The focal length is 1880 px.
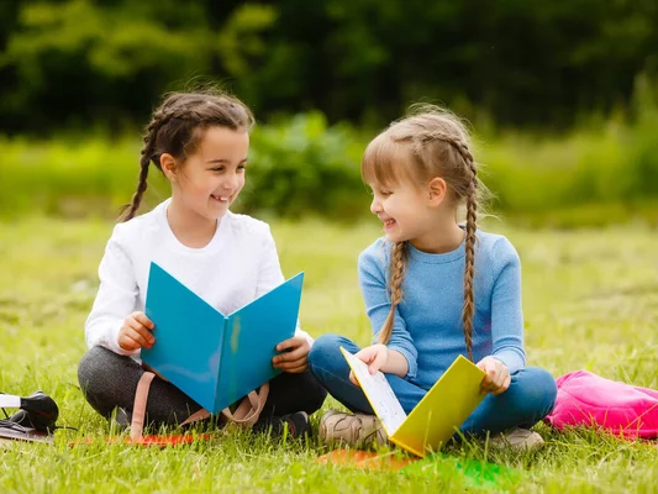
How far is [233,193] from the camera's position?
16.8 ft

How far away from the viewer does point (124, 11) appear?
29.7m

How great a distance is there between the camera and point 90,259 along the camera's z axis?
12.5 meters

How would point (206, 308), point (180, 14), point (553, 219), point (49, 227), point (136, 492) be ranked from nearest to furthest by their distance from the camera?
point (136, 492) → point (206, 308) → point (49, 227) → point (553, 219) → point (180, 14)

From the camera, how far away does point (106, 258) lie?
16.8 ft

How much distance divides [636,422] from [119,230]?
149cm

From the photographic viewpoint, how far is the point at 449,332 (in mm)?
5021

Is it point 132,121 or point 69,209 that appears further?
point 132,121

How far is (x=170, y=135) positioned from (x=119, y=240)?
321mm

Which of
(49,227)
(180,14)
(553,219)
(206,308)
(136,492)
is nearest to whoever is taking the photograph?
(136,492)

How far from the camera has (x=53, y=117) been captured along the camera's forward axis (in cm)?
3436

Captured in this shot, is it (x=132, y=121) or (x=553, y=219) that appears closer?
(x=553, y=219)

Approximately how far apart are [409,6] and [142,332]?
30316 millimetres

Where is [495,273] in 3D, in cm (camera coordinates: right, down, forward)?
(44, 7, 491)

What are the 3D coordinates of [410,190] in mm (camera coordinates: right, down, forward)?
(209, -144, 4826)

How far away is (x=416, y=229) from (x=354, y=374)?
2.24 feet

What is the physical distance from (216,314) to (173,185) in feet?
3.12

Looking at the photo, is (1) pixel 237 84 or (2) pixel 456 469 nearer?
(2) pixel 456 469

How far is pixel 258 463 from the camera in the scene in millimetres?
4150

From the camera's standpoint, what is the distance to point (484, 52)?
35725 mm

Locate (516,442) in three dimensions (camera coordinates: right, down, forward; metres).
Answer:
(0.45, 0.47, 4.54)

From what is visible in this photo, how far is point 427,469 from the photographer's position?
3977 mm

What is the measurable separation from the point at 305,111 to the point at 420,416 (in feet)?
97.5
